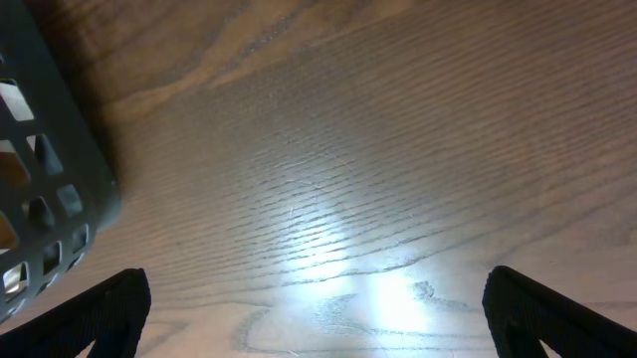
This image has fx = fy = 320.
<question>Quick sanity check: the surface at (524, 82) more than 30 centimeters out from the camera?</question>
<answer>nope</answer>
